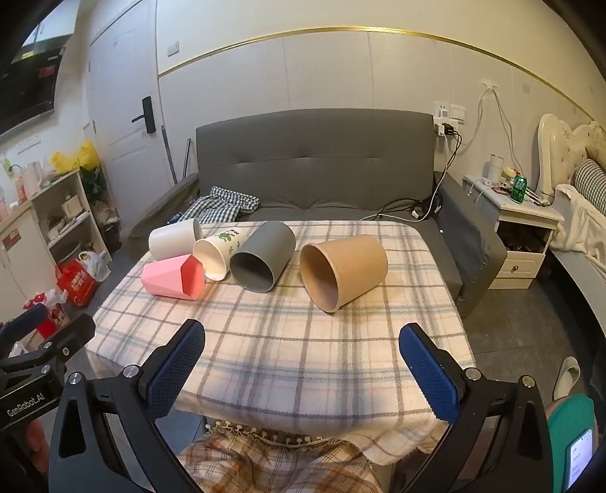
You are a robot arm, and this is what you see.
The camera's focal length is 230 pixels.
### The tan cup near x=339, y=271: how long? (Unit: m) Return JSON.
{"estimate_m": 0.116}

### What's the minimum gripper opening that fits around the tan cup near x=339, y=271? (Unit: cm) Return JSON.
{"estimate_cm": 7.3}

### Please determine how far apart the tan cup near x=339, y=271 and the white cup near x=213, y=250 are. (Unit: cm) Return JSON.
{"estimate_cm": 19.8}

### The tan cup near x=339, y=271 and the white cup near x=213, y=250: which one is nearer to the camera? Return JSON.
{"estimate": "tan cup"}

